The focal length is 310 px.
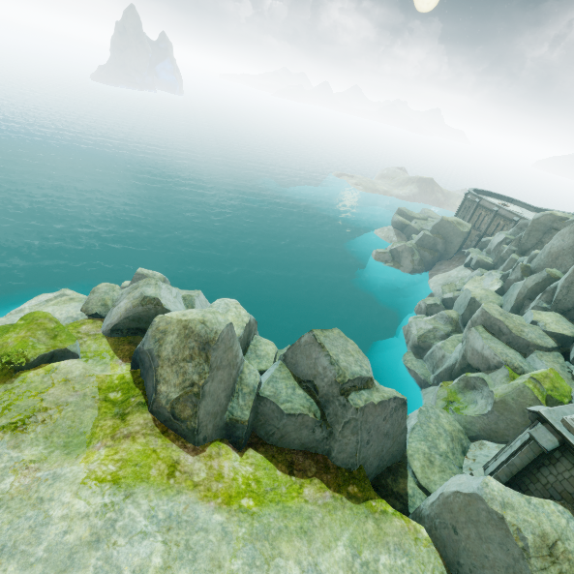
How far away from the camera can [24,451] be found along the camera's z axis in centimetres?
1105

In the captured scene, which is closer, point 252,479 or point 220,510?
point 220,510

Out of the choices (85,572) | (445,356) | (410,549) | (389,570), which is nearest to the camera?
(85,572)

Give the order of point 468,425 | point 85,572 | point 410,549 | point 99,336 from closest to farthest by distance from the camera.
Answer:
point 85,572 → point 410,549 → point 99,336 → point 468,425

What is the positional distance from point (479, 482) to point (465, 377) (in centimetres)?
1106

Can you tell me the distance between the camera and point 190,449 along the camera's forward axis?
12496mm

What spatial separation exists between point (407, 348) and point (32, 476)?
2936 cm

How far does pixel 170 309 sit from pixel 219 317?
15.4ft

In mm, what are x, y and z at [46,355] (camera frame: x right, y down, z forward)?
(-10815, 3099, 14098)

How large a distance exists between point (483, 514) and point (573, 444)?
458 centimetres

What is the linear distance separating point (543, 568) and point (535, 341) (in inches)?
591

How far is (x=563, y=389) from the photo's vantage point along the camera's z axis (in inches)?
715

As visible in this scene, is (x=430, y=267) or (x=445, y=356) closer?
(x=445, y=356)

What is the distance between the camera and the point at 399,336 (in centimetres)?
3454

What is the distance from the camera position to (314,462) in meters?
14.8

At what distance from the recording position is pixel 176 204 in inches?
2828

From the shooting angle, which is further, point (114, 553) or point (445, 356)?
point (445, 356)

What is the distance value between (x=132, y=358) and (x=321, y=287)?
155ft

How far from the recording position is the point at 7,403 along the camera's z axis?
1217cm

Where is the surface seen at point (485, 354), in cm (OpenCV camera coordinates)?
(1368, 467, 2121)

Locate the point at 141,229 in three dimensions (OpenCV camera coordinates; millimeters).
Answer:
(-25354, -9974, 54368)

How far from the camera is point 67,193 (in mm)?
64803

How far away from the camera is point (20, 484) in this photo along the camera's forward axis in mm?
10150
